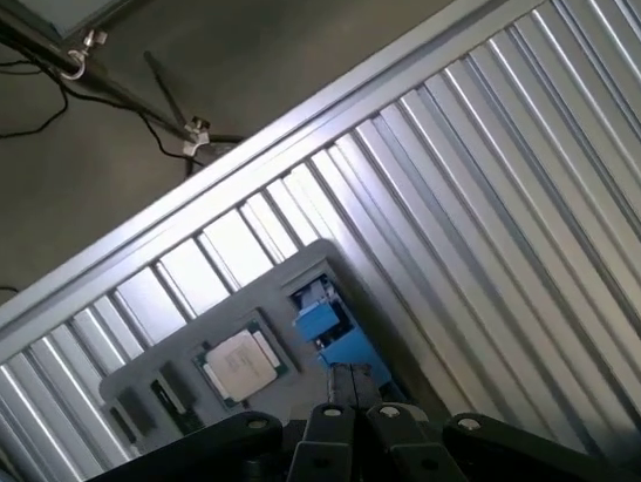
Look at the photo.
Estimate depth: the surface at (587,271). Answer in meters. Number only. -> 0.345
How far away from the viewer does the small square silver CPU chip near (240,362) sit? Answer in meters. Number only. -> 0.325
Now find how far the surface at (449,327) is from the small square silver CPU chip near (240,362). Answer in meters. Number only. -> 0.156
I'd like to know the distance between the surface at (429,95) and the surface at (634,352). Answer in meters. Number only. -> 0.248
